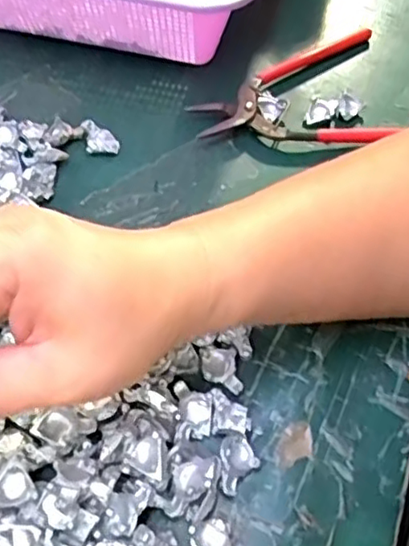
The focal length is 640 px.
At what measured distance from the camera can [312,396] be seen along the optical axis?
299 mm

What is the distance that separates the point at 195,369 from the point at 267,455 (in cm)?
4.8

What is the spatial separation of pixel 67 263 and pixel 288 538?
15.0cm

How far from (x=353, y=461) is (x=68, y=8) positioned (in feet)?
1.00

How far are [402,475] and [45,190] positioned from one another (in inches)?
8.78

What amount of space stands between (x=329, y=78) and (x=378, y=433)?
22.1 centimetres

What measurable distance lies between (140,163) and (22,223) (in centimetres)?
17.7

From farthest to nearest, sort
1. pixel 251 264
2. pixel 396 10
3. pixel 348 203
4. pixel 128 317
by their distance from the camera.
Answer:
pixel 396 10, pixel 348 203, pixel 251 264, pixel 128 317

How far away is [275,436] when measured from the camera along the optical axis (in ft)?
0.95

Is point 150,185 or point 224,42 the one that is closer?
point 150,185

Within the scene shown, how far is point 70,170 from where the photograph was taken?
358mm

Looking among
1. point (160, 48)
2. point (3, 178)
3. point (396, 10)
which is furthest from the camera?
point (396, 10)

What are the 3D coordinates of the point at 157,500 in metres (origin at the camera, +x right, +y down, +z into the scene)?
(-0.018, 0.088, 0.268)

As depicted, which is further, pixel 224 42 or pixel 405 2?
pixel 405 2

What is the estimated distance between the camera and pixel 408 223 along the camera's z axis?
0.27 metres

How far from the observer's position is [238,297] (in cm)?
24.2

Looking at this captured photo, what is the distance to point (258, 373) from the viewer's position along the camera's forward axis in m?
0.31

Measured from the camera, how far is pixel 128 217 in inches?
13.72

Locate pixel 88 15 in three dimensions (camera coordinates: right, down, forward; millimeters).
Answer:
(-74, -164, 385)

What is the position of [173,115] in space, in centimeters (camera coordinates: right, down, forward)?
(-1.9, -9.7, 38.3)

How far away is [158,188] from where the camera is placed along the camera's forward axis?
1.172 feet

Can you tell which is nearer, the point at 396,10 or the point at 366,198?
the point at 366,198

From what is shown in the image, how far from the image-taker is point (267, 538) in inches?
10.67
